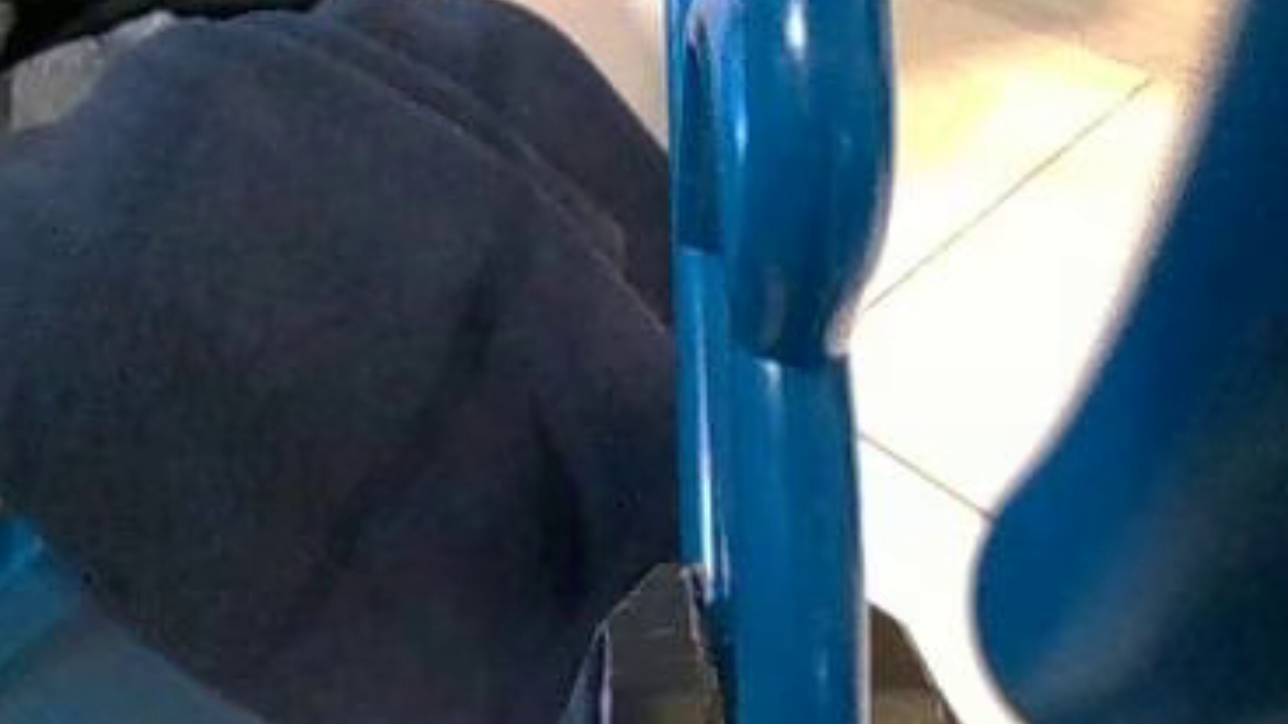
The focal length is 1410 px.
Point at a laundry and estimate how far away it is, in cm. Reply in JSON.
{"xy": [327, 379], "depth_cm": 20.7}
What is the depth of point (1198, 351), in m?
0.083
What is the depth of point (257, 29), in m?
0.218
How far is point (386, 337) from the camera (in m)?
0.210
